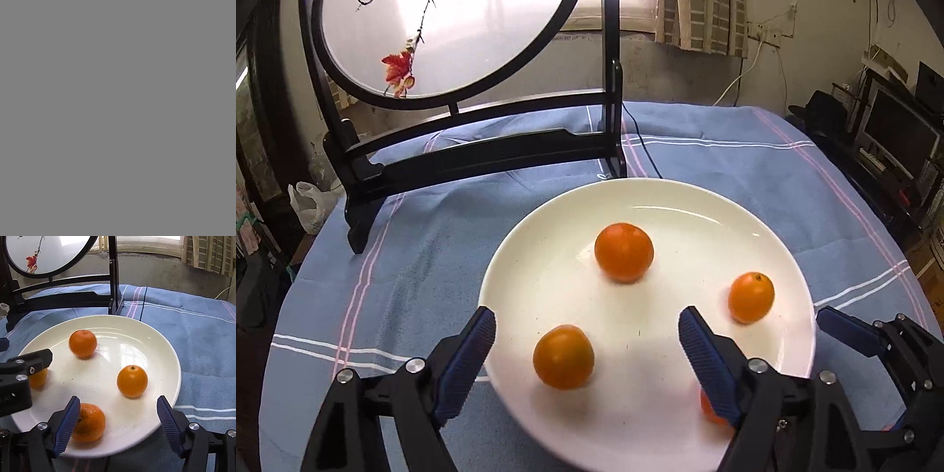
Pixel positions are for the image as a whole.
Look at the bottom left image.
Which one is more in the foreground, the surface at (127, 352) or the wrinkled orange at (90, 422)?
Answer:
the wrinkled orange at (90, 422)
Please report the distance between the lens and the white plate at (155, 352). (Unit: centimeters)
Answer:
about 22.2 cm
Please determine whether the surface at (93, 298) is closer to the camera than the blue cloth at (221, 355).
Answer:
no
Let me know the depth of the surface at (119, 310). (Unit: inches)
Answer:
about 13.4 in
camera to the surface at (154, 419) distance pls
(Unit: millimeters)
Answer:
about 130 mm
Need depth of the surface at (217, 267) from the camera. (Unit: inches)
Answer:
about 21.7 in
